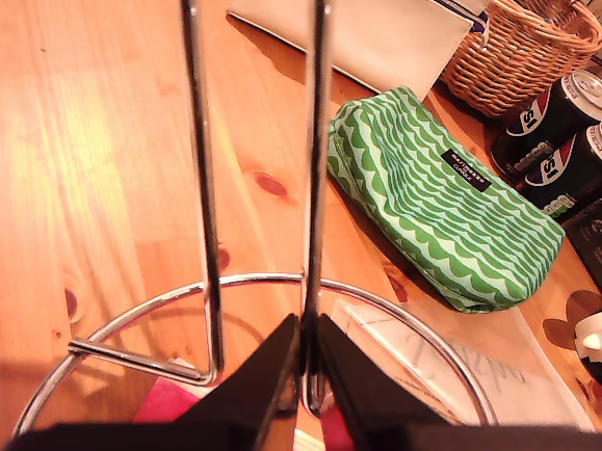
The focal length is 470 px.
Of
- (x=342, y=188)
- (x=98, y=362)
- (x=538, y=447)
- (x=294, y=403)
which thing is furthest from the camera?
(x=342, y=188)

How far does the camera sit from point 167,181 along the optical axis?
348mm

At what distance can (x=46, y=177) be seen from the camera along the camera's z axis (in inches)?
12.30

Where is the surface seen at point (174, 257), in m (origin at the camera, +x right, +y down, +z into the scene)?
(-0.085, 0.021, 0.316)

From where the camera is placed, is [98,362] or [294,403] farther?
[98,362]

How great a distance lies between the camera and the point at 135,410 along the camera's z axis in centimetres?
25.7

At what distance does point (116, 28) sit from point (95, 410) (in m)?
0.320

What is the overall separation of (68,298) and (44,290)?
14 mm

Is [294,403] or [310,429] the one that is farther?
[310,429]

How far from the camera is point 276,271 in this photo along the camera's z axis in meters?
0.340

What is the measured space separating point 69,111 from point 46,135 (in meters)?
0.029

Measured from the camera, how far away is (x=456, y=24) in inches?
17.70

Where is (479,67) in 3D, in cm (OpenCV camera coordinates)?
(18.9, -16.7, 50.1)

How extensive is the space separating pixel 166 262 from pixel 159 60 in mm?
198

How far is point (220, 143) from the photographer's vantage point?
0.387 meters

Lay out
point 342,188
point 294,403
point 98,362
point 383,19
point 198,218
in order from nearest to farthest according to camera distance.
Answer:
1. point 294,403
2. point 98,362
3. point 198,218
4. point 342,188
5. point 383,19

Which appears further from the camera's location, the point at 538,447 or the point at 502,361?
the point at 502,361

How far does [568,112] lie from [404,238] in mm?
218

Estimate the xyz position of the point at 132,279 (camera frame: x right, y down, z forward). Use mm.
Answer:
(-106, 34, 297)

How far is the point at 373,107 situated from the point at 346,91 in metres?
0.074

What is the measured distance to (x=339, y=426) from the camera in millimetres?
92

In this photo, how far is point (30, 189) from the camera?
0.304 m

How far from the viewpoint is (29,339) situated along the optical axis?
10.14 inches
